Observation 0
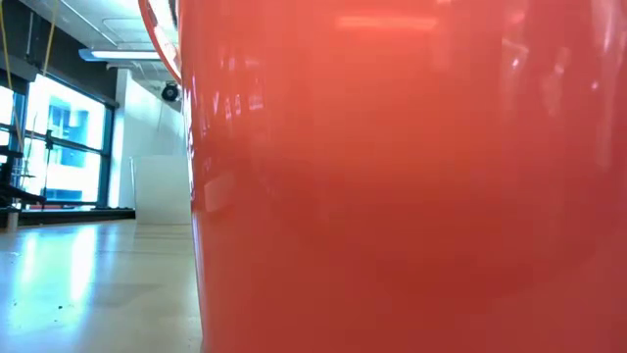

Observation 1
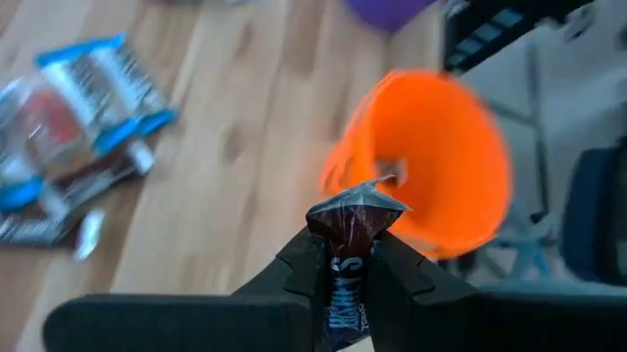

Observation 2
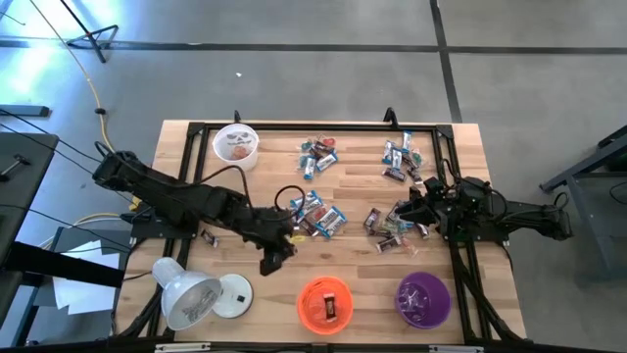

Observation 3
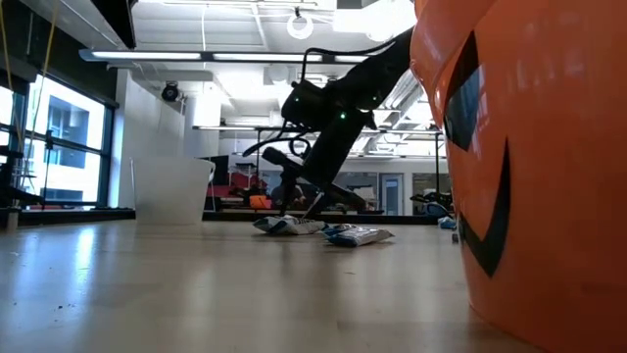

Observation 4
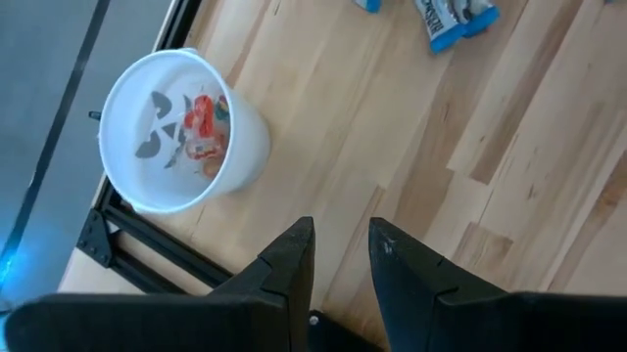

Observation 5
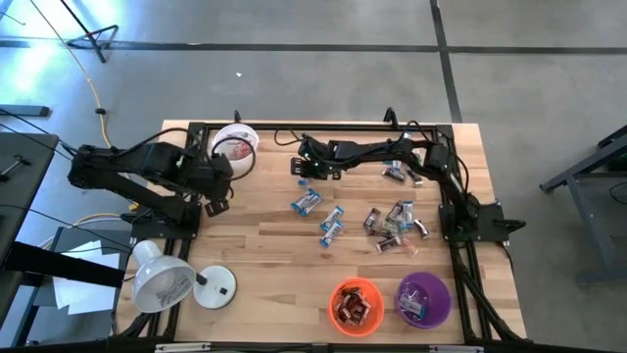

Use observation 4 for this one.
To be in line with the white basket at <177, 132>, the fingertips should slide 17.6 cm left.
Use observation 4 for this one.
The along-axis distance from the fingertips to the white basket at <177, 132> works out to 27.8 cm.
